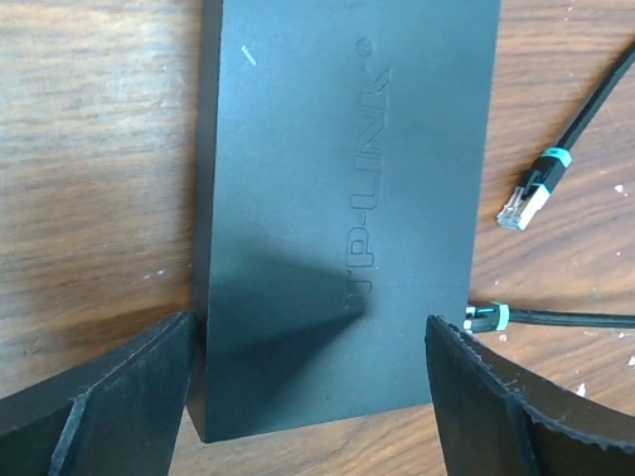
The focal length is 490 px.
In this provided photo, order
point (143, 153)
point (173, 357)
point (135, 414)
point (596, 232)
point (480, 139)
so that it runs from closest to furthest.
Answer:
point (135, 414), point (173, 357), point (143, 153), point (480, 139), point (596, 232)

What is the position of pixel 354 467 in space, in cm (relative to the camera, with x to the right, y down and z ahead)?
(1.6, 9.7, 20.4)

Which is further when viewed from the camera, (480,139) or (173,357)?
(480,139)

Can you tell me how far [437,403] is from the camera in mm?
129

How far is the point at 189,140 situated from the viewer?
0.157 meters

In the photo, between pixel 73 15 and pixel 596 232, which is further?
pixel 596 232

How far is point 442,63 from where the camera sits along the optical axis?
0.540 ft

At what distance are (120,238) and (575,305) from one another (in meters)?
0.224

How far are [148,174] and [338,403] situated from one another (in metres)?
0.097

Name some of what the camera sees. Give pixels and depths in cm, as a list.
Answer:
- plug [486,316]: 21.2 cm
- switch [342,178]: 15.5 cm

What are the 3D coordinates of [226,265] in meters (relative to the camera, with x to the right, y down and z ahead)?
(-0.026, 0.008, 0.142)

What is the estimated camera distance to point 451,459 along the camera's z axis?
116mm

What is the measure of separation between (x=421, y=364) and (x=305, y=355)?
0.157 ft

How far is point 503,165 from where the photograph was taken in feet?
0.710

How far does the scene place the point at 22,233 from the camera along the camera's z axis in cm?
14.1

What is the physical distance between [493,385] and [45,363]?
12.9 centimetres

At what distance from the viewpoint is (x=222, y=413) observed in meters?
0.148

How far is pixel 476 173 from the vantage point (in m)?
0.178
